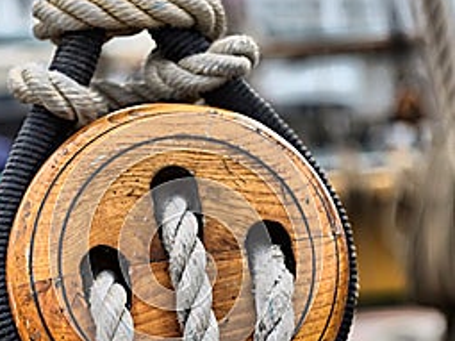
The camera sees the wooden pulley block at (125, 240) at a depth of 0.81 m.
